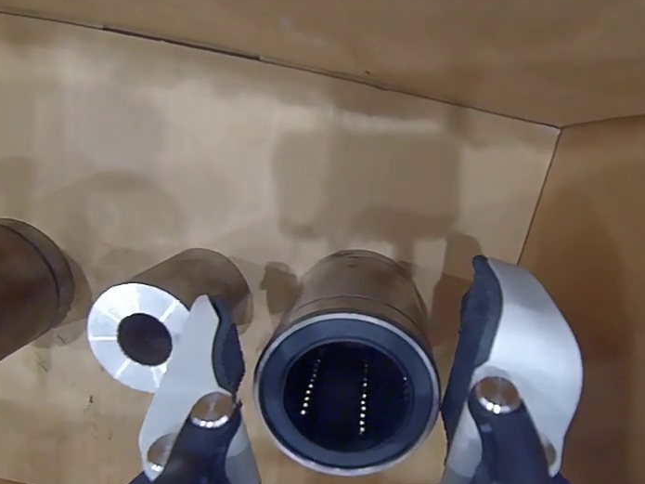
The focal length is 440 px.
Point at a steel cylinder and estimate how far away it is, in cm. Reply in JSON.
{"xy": [135, 323], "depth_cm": 14.2}
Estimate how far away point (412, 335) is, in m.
0.11
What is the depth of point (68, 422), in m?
0.21
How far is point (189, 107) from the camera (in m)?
0.16
